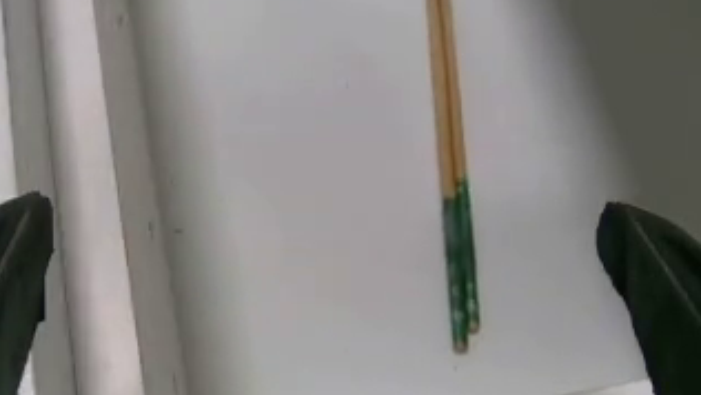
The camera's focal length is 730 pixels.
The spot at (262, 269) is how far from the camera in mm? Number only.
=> 349
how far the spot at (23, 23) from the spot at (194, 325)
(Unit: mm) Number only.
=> 173
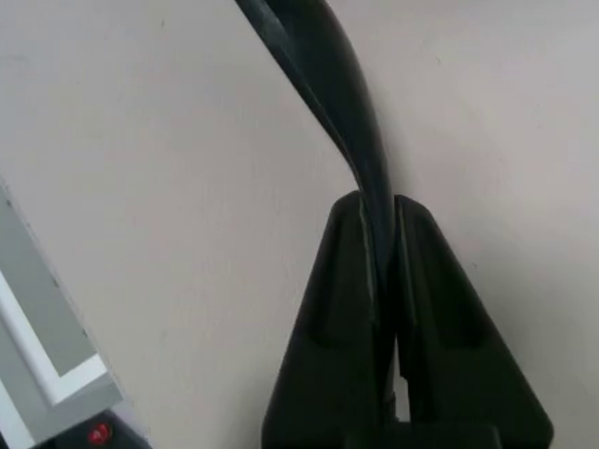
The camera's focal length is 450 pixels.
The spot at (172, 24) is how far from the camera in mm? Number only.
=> 151
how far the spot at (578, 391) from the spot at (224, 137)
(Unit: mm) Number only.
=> 136
